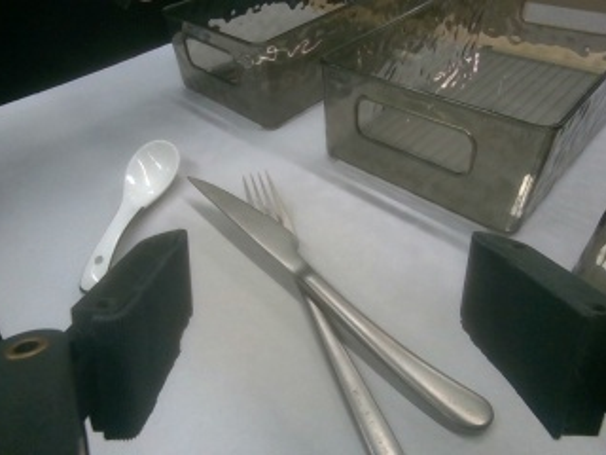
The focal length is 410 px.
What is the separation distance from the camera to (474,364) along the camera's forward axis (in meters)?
0.199

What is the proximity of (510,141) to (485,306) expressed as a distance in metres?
0.149

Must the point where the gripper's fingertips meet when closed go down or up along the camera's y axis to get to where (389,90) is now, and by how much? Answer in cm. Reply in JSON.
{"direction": "up", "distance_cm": 9.0}

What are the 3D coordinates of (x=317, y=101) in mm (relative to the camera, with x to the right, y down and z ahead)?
(13, -117, 385)

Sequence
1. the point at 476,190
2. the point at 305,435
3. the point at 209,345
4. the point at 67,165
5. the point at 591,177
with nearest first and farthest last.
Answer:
the point at 305,435, the point at 209,345, the point at 476,190, the point at 591,177, the point at 67,165

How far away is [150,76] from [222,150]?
0.191 m

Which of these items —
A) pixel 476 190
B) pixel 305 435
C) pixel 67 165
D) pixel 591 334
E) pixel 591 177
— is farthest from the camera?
pixel 67 165

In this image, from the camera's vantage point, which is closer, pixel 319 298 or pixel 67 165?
pixel 319 298

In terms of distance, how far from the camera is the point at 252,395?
19.6cm

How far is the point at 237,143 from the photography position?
1.159 ft

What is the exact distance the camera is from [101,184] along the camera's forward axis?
0.326 meters

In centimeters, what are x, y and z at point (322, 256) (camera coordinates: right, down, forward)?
(1.2, 1.8, 25.4)

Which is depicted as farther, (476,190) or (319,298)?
(476,190)

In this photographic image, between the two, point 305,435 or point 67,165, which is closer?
point 305,435

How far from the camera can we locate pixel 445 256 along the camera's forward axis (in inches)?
9.73

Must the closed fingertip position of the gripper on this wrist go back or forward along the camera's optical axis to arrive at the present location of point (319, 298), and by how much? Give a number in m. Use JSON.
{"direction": "forward", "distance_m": 0.108}

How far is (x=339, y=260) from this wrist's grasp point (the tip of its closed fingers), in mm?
141

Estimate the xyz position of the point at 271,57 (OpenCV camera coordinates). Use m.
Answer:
(-0.025, -0.133, 0.322)

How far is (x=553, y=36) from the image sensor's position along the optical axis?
0.398 metres

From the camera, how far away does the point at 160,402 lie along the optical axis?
0.643ft

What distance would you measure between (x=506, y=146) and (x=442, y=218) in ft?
0.218

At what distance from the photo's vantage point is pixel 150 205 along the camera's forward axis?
0.302m

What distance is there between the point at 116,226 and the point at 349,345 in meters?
0.180

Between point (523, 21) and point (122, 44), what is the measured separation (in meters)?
0.907

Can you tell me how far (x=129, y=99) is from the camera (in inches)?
16.82

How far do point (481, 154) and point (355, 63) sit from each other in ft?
0.417

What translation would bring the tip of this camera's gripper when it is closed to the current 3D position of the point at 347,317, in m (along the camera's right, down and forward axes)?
(0.018, 0.037, 0.099)
